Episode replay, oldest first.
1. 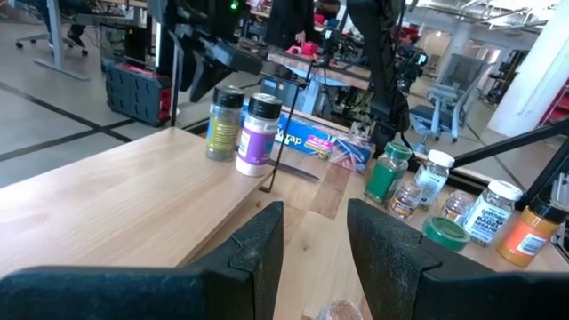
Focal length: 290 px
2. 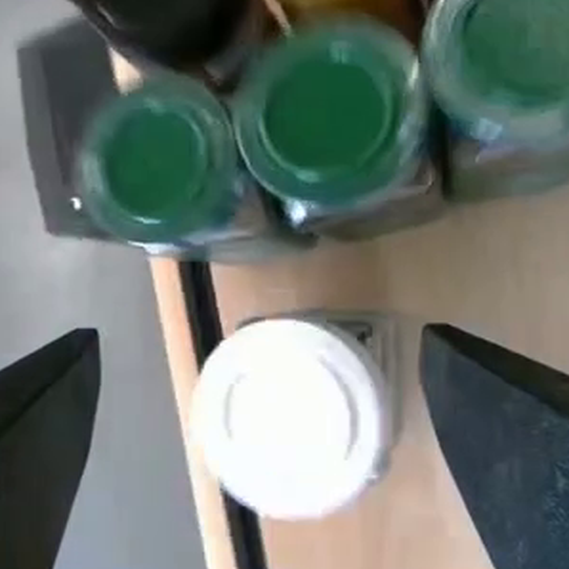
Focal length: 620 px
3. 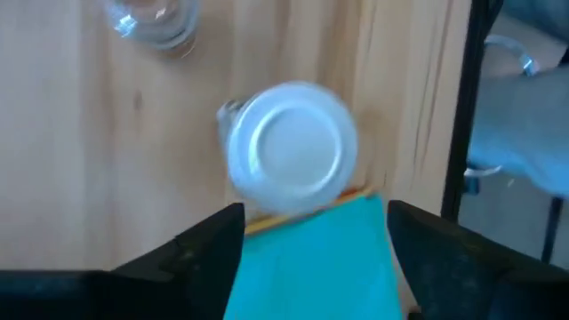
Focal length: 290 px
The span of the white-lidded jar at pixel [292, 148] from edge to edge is 5 centimeters.
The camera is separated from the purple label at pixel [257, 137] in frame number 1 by 39 centimeters.
